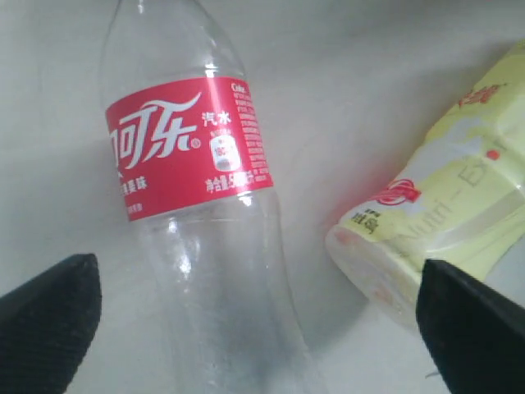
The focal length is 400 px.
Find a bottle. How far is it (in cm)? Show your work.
Position in the image: (201, 199)
Endpoints: (131, 219), (271, 183)
Size in pixels = √((271 − 131)² + (219 − 183)²) = 145 px
Physical size ≈ 5.7 cm
Distance from the camera = focal length × physical size / size in pixels = 400 × 5.7 / 145 = 15.7 cm
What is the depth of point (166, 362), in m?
0.198
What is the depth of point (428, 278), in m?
0.115
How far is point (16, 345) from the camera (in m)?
0.081
